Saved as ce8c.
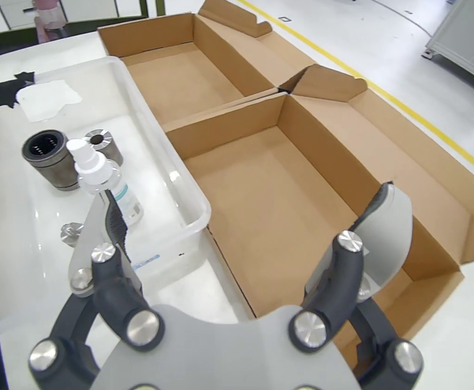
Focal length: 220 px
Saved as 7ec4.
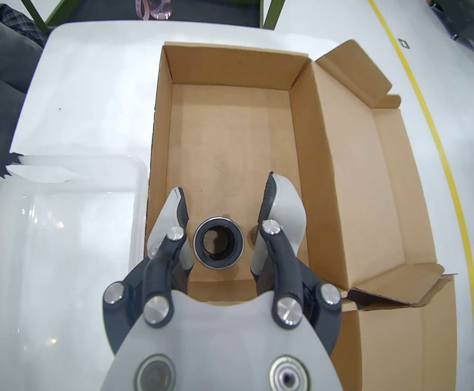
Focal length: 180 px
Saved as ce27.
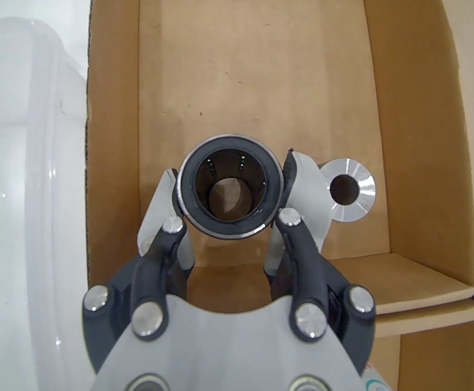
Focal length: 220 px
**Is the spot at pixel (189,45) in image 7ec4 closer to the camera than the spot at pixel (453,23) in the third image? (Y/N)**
N

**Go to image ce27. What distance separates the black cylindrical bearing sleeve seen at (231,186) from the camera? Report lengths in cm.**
17.4

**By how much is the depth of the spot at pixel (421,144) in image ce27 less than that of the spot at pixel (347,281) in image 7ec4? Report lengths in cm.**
4.1

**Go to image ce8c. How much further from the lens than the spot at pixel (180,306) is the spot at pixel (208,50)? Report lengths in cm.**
21.3

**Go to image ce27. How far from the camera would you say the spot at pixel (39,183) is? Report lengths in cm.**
7.7

